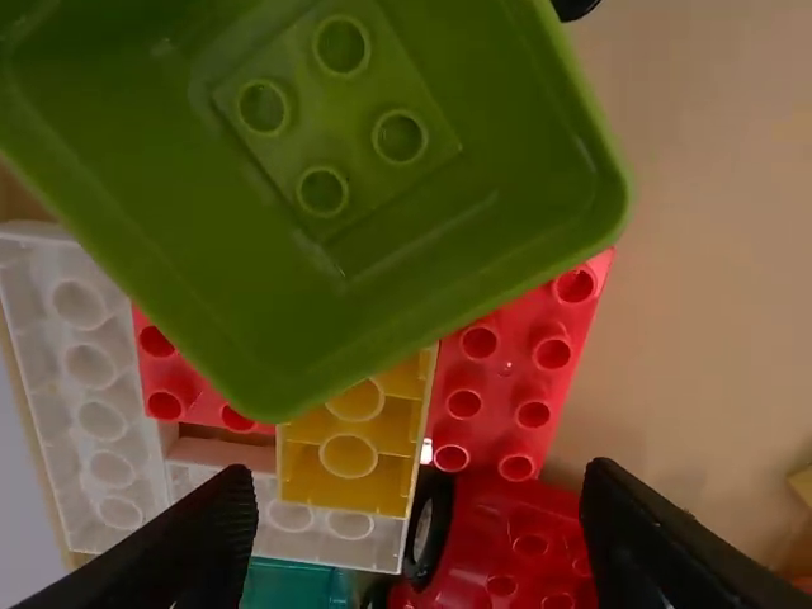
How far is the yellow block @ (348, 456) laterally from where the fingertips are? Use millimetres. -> left: 16
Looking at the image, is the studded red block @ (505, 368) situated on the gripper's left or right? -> right
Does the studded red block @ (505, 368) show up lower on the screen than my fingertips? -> no
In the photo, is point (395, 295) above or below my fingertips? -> above
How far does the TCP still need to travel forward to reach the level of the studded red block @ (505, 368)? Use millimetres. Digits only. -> 27
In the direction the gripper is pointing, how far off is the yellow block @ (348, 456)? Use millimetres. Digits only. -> 18
